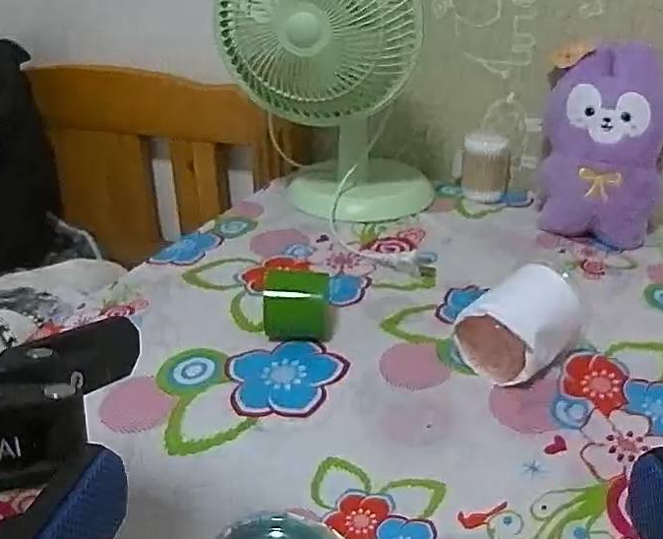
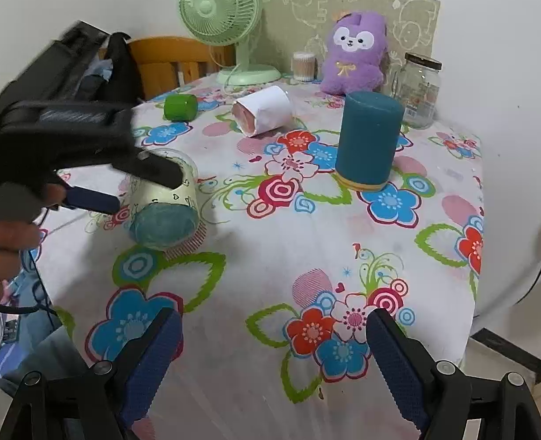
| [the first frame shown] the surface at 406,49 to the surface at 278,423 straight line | 0.37m |
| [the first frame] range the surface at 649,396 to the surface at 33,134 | 1.04m |
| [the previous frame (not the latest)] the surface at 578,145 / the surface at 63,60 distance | 0.91m |
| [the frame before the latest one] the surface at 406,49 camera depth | 0.55m |
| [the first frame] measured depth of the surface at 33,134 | 0.99m |
